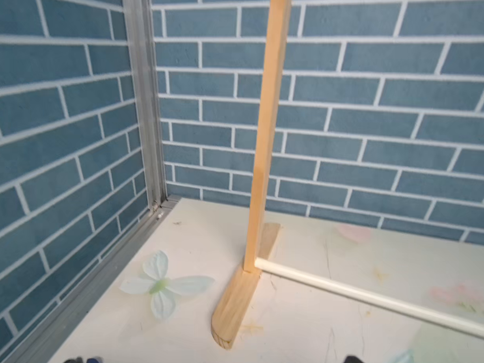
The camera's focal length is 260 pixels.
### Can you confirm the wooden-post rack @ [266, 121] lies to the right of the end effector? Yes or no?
Yes.

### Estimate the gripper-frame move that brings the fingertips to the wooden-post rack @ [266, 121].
Right: 2.1 inches / up: 1.8 inches / forward: 7.8 inches.

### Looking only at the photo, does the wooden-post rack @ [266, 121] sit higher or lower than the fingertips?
Higher.

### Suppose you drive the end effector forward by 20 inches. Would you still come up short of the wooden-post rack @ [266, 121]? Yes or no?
No.

